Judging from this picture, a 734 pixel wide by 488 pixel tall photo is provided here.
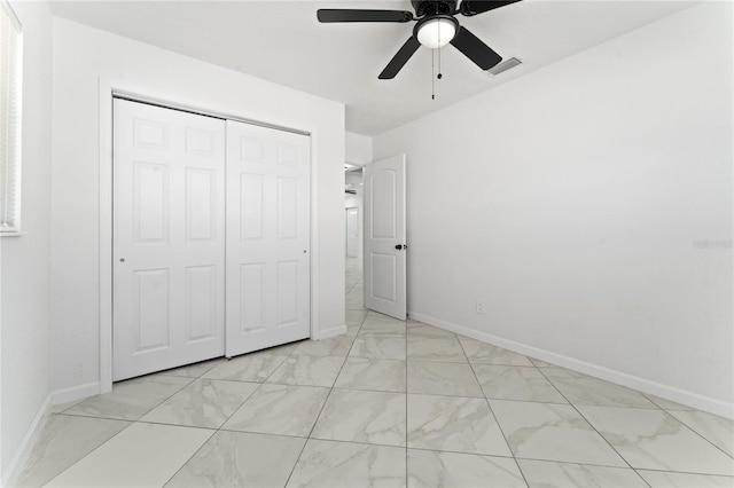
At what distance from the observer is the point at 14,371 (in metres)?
1.34

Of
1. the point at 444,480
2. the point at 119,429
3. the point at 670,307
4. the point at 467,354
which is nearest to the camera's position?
the point at 444,480

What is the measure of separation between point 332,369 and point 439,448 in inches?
42.8

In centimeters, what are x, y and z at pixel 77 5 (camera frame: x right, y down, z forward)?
(-178, -147, 180)

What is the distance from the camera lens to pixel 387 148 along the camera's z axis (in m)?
4.06

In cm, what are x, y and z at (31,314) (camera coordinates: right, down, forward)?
(-178, 38, 156)

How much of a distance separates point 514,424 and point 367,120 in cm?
334

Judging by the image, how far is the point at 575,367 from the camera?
2.33 m

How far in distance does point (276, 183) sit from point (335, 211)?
659 mm

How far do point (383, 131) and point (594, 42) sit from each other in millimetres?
2351

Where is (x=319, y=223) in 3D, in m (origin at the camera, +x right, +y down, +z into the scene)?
(-0.49, -0.21, 3.00)

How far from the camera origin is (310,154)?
116 inches

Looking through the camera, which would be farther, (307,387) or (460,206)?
(460,206)

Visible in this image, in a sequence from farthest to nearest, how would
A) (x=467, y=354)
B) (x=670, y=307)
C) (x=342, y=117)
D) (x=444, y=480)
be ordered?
(x=342, y=117) > (x=467, y=354) > (x=670, y=307) > (x=444, y=480)

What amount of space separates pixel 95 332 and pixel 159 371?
533 mm

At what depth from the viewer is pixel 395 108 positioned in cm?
327

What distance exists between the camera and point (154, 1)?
1.79 m

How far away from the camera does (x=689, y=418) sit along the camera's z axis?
5.65ft

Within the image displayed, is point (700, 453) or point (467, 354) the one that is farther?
point (467, 354)

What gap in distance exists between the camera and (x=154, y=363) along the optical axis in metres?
2.23

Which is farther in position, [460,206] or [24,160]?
[460,206]

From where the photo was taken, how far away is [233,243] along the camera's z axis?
2555mm

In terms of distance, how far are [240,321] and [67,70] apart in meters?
2.11
